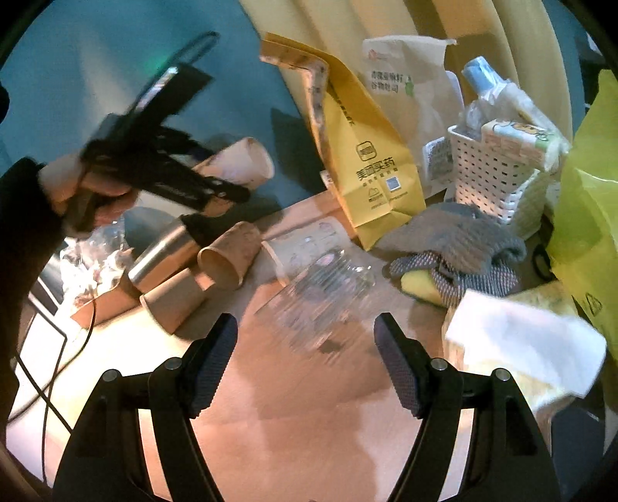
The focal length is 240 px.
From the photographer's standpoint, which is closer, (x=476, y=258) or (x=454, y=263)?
(x=476, y=258)

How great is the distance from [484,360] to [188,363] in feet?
0.514

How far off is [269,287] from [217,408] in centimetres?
16.6

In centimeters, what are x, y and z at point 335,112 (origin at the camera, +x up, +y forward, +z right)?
(13.5, 19.8, 2.9)

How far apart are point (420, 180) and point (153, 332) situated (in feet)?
1.470

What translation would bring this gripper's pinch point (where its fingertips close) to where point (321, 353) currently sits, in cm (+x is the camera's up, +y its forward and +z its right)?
(-5.8, 8.5, 1.4)

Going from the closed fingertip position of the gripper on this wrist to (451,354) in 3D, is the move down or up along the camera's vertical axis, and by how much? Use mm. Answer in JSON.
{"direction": "down", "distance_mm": 30}

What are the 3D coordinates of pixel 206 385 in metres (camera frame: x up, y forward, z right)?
(-0.050, 0.075, -0.037)

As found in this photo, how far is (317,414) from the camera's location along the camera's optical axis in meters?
0.171

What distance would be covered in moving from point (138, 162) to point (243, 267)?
193 mm

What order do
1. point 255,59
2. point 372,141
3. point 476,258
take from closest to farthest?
point 476,258
point 372,141
point 255,59

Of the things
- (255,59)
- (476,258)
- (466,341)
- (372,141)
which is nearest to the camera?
(466,341)

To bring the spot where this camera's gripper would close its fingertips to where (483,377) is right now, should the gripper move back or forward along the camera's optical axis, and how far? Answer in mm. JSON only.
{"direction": "back", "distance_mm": 65}

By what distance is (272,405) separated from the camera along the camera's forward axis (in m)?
0.189

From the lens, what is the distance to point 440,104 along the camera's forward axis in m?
0.197

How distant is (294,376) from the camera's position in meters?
0.205

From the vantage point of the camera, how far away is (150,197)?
402 mm

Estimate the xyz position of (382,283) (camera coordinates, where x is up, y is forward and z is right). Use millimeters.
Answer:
(-31, 244, 82)

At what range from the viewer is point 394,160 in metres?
0.222

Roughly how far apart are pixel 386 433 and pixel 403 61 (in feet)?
1.218

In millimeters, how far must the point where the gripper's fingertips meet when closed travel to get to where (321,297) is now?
65

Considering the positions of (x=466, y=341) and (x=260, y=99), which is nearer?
(x=466, y=341)

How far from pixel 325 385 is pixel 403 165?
0.229 meters

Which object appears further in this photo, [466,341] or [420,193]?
[420,193]

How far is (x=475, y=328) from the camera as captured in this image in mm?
115

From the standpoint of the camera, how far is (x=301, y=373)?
0.205 m

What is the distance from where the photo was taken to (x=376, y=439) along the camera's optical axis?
138 mm
